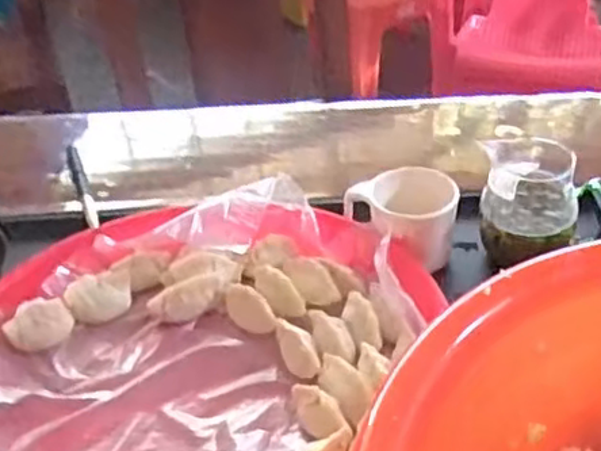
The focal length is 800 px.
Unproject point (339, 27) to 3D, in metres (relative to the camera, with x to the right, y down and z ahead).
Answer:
(0.086, -0.394, 1.646)

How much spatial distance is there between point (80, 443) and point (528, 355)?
313 mm

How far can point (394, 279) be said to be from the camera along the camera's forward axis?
0.632 meters

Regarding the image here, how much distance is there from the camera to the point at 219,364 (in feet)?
2.064

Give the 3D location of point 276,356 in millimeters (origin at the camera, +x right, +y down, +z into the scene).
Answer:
(-15, 102, 631)

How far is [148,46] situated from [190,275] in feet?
3.029

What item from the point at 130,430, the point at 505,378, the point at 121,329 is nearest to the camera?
the point at 505,378

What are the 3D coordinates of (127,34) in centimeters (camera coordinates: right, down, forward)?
(-28.8, -33.1, 151.2)

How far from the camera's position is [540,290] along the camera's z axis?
46.1 centimetres

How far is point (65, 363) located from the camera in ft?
2.125

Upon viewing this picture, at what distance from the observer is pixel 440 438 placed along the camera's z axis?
0.424 metres

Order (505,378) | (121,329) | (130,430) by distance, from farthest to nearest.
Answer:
(121,329), (130,430), (505,378)

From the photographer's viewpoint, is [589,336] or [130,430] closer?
[589,336]

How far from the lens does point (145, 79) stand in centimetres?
154.9

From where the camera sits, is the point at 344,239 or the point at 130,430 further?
the point at 344,239

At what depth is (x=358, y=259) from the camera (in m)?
0.688

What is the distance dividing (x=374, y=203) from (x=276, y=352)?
0.153m

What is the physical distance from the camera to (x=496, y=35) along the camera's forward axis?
6.945 ft

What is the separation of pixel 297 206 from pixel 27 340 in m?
0.236

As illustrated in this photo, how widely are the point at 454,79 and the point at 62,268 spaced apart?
137.3cm

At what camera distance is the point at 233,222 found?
684mm

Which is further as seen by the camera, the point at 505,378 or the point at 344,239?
the point at 344,239

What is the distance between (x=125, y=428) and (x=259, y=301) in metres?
0.137
